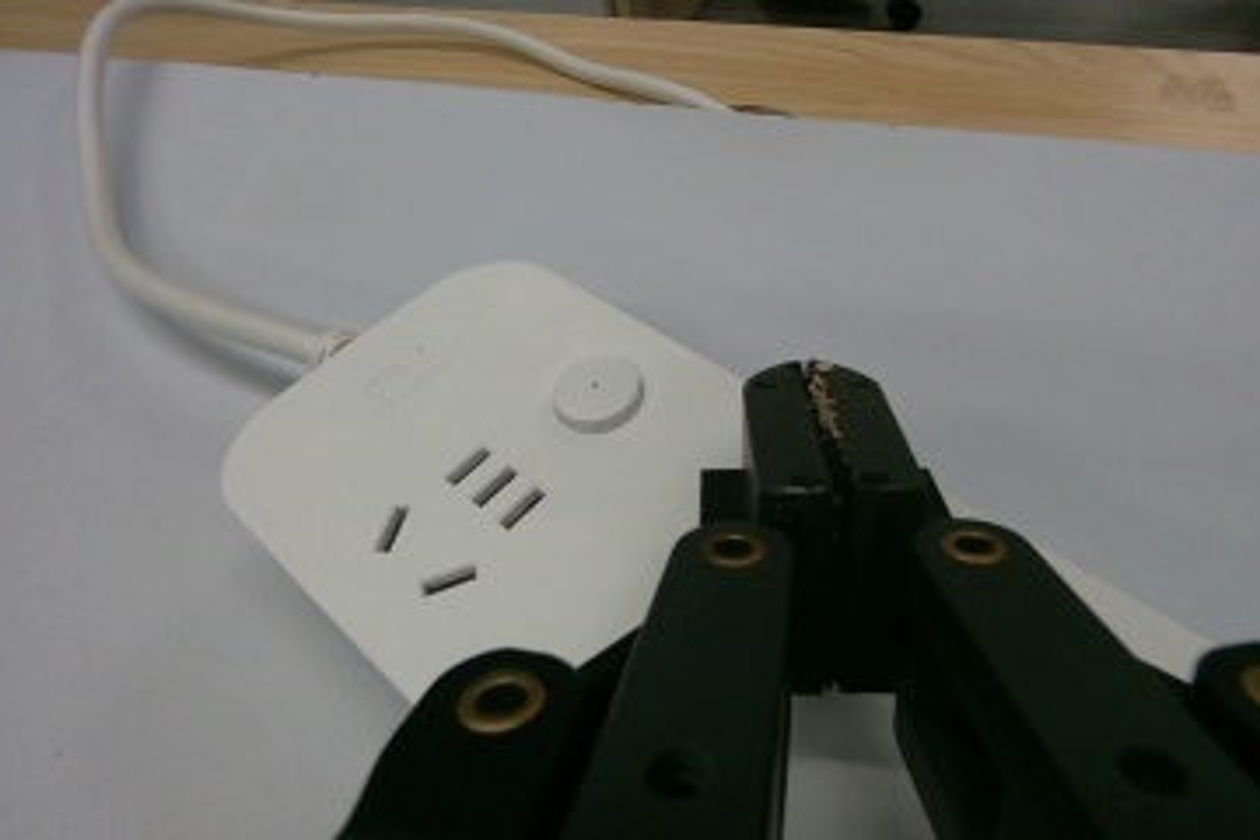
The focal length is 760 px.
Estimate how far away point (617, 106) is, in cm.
23.8
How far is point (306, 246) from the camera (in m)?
0.207
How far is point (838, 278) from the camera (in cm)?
18.7
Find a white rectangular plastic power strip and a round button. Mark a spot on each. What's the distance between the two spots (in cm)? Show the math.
White rectangular plastic power strip: pixel (467, 509), depth ≈ 11.2 cm
Round button: pixel (596, 390), depth ≈ 12.1 cm
Gap in the image plane ≈ 2.5 cm
Depth gap = 12.1 − 11.2 = 0.9 cm
Straight-line distance = √(gap in the image plane² + depth gap²) = √(2.5² + 0.9²) = 2.7 cm
